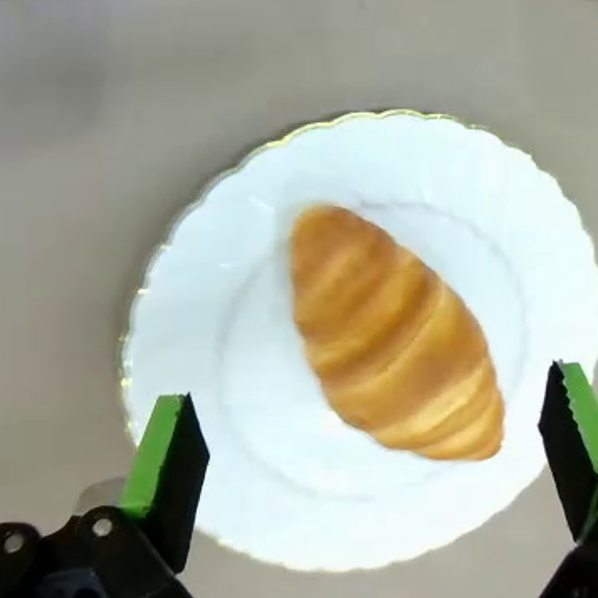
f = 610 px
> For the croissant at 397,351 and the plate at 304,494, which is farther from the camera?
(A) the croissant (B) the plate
B
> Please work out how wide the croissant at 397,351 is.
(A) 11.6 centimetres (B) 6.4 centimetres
B
